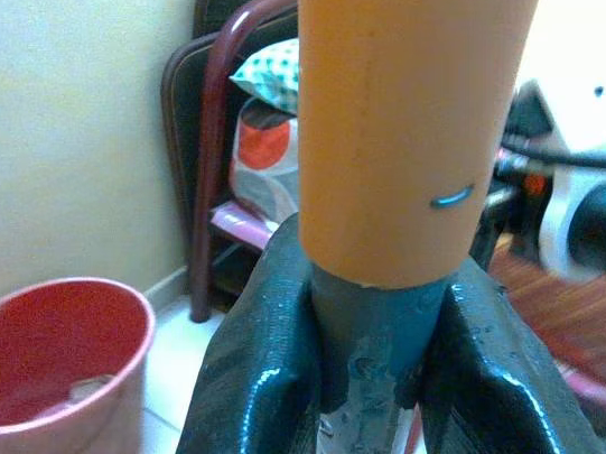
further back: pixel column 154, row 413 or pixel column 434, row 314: Pixel column 154, row 413.
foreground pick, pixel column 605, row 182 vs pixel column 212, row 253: Pixel column 605, row 182.
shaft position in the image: column 365, row 344
